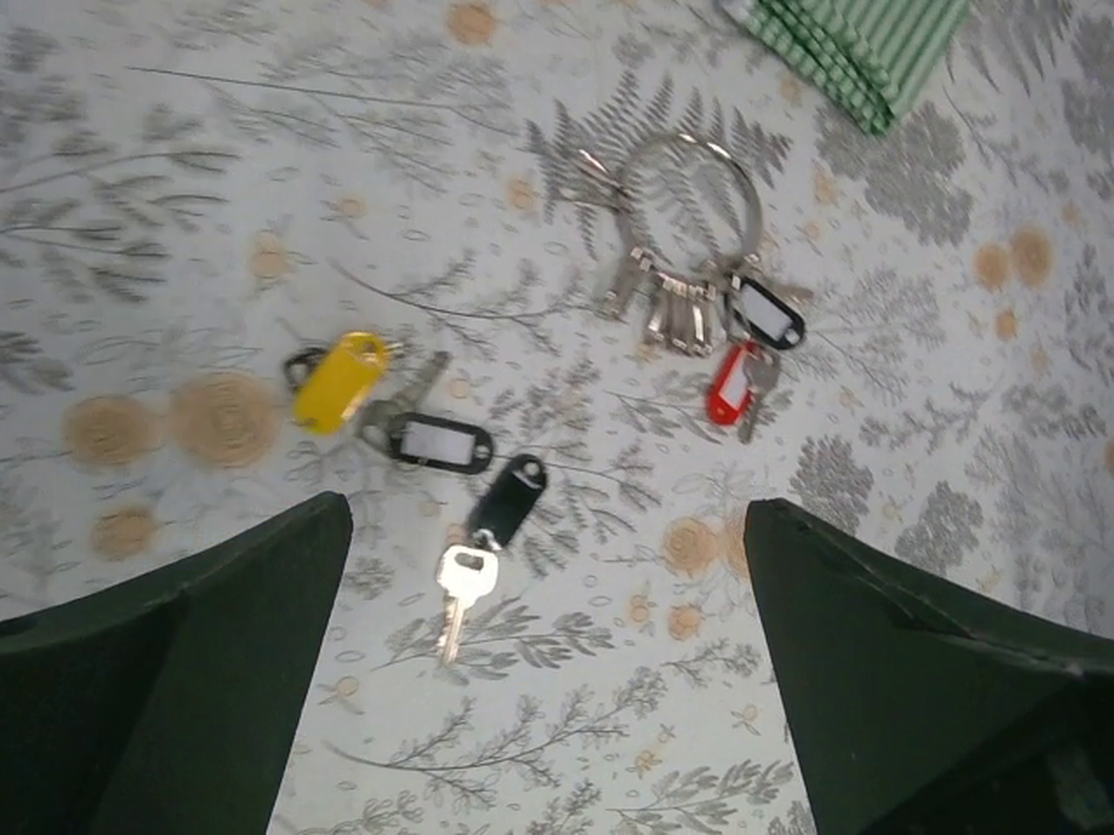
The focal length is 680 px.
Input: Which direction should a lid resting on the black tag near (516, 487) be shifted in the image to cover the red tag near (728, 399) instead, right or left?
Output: right
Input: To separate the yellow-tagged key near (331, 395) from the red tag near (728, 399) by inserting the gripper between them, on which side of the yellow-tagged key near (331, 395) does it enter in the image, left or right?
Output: right
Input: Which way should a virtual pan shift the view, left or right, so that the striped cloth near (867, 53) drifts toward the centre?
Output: right
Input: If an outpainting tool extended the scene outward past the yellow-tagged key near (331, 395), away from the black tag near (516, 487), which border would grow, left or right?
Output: left
